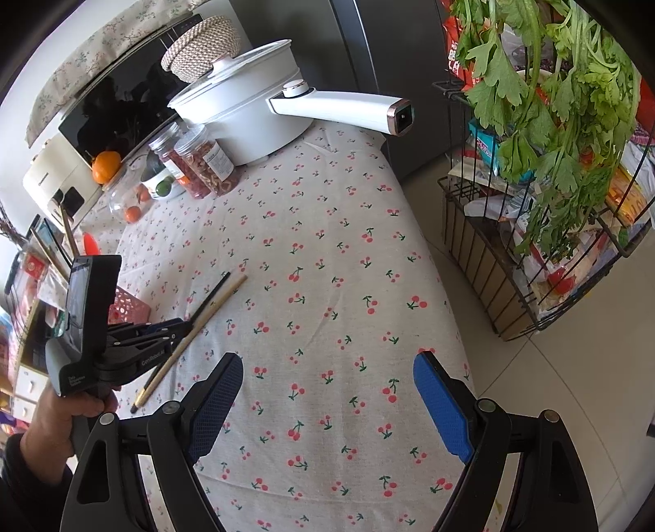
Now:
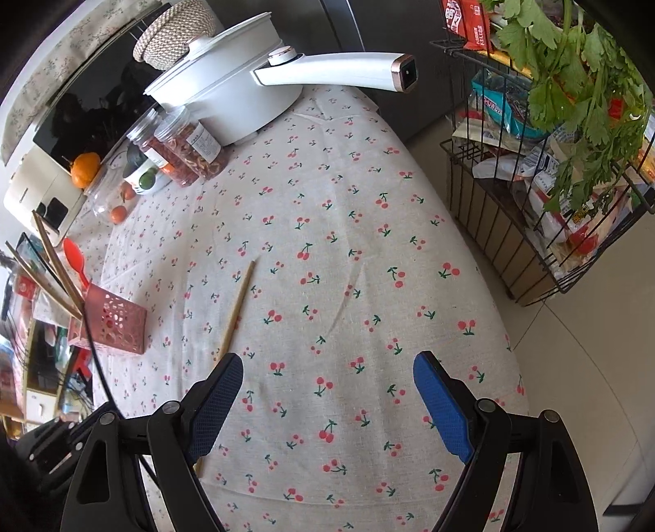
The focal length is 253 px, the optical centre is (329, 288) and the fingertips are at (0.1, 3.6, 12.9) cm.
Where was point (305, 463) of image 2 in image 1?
[273, 456]
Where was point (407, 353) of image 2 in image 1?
[370, 371]
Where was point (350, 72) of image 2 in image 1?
[351, 112]
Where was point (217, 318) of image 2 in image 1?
[214, 323]
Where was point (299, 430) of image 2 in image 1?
[271, 427]
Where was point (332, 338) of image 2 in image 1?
[308, 351]
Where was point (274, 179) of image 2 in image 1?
[278, 205]
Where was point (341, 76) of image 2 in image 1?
[344, 115]
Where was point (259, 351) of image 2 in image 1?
[247, 356]
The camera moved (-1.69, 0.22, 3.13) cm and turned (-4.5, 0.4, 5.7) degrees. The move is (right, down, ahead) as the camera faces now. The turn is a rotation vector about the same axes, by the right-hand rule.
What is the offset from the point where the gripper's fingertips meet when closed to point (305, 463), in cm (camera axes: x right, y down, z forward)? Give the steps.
Same point in image 1: (273, 456)
Lens distortion: too large to triangulate
Estimated depth: about 15.5 cm
Right of the camera: about -1.8 cm
Down from the camera: about 13.1 cm
From the fingertips = (right, down, depth) - fingertips = (-1.8, 13.1, 15.5) - (0.1, 3.6, 12.9) = (-1.9, 9.5, 2.6) cm
Between the fingers? no
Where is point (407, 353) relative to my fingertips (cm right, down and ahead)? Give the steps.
Same point in image 1: (370, 371)
Lens distortion: small
Corrected for the turn = (370, 371) rotated by (4.5, -0.4, -5.7) degrees = (374, 345)
Shift in x = 374 - 407 = -33 px
Pixels from centre = 374 - 329 = 45 px
Depth = (focal length * move right - pixels from centre * move ahead) / shift = (253 * (-1.69) - 45 * 3.13) / (-33) = (-427.57 - 140.85) / (-33) = -568.42 / (-33) = 17.2 cm
Right of the camera: about 5.6 cm
Down from the camera: about 4.7 cm
From the fingertips = (right, down, depth) - fingertips = (5.6, 4.7, 17.2) - (0.1, 3.6, 12.9) = (5.5, 1.1, 4.3) cm
Between the fingers? no
